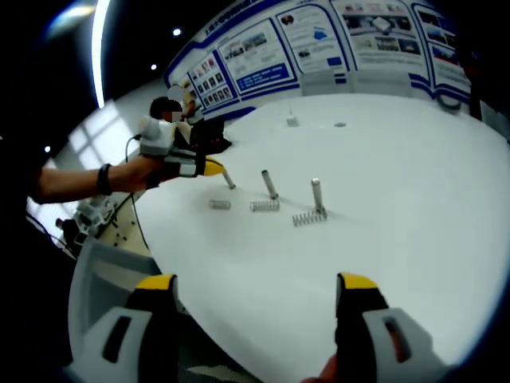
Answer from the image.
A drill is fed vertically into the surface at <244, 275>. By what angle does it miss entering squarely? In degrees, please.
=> 0
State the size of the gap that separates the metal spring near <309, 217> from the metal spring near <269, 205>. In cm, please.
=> 4
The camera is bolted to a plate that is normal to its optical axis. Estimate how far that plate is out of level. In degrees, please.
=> 55
